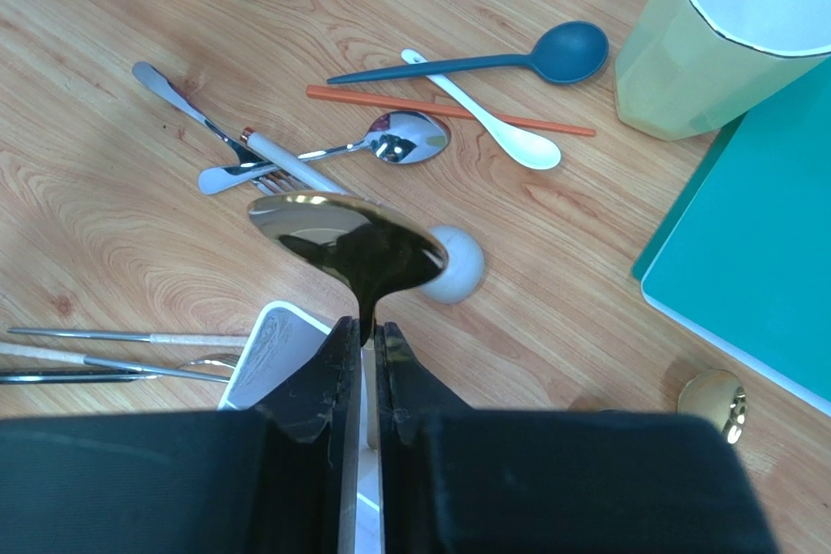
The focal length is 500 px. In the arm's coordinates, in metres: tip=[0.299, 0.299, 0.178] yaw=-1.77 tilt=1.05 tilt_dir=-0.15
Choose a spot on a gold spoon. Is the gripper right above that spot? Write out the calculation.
Gold spoon: pixel (358, 241)
Where the gripper would land: (396, 347)
Error right in the picture ≈ 0.001 m
Error up in the picture ≈ 0.020 m
Picture right, in the arm's axes = (cos(yaw), sin(yaw)) = (cos(-1.77), sin(-1.77)) = (-0.198, -0.980)
Picture up, in the arm's axes = (-sin(yaw), cos(yaw)) = (0.980, -0.198)
Move = error right · picture right + error up · picture up = 0.001 · (-0.198, -0.980) + 0.020 · (0.980, -0.198) = (0.019, -0.005) m
Target = tip + move = (0.299, 0.299) + (0.019, -0.005) = (0.318, 0.294) m
Distance to move = √(0.019² + (-0.005)²) = 0.01965 m
Lined up (within 0.02 m)? 0.01965 < 0.02, so yes
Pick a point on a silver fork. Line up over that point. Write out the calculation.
Silver fork: pixel (143, 70)
Where the gripper would land: (396, 347)
Error right in the picture ≈ -0.176 m
Error up in the picture ≈ 0.196 m
Picture right, in the arm's axes = (cos(yaw), sin(yaw)) = (cos(-1.77), sin(-1.77)) = (-0.198, -0.980)
Picture up, in the arm's axes = (-sin(yaw), cos(yaw)) = (0.980, -0.198)
Move = error right · picture right + error up · picture up = -0.176 · (-0.198, -0.980) + 0.196 · (0.980, -0.198) = (0.227, 0.134) m
Target = tip + move = (0.299, 0.299) + (0.227, 0.134) = (0.526, 0.433) m
Distance to move = √(0.227² + 0.134²) = 0.264 m
Already lined up (within 0.02 m)? 0.264 ≥ 0.02, so no
